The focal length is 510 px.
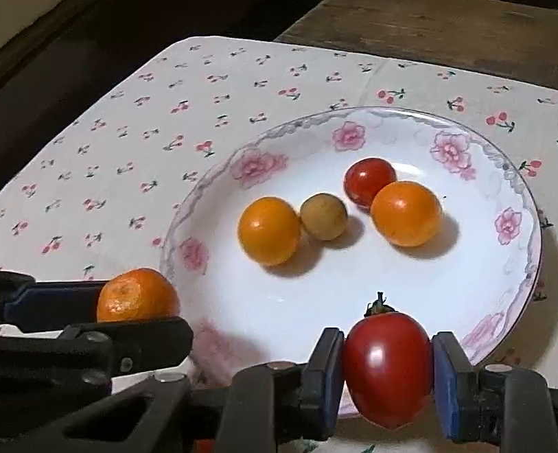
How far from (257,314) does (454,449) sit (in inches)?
4.59

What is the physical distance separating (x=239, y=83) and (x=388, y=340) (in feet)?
1.078

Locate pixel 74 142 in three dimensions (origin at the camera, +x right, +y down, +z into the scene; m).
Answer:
(-0.183, -0.072, 0.423)

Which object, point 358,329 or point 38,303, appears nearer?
point 358,329

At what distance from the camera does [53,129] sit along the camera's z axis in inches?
19.50

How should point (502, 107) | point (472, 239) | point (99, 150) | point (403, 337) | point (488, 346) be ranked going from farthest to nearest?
point (99, 150) → point (502, 107) → point (472, 239) → point (488, 346) → point (403, 337)

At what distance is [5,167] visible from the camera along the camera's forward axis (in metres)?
0.453

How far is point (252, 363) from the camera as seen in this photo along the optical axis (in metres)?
0.231

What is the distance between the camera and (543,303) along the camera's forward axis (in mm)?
222

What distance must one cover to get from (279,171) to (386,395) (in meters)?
0.198

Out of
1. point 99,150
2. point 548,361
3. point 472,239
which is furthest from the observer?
point 99,150

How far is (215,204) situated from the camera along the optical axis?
292mm

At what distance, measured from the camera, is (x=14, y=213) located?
0.379m

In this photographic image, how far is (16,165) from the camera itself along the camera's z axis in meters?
0.463

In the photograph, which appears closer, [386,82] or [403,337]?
[403,337]

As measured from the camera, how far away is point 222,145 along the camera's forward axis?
0.371 metres

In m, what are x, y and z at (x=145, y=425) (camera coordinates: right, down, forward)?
(-0.022, 0.031, 0.075)

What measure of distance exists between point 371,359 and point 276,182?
0.615ft

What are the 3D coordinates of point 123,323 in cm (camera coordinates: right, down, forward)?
(-5.5, 3.3, 17.1)

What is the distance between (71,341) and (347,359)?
0.270ft

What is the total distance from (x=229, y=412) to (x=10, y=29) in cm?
48.4

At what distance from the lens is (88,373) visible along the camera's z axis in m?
0.134
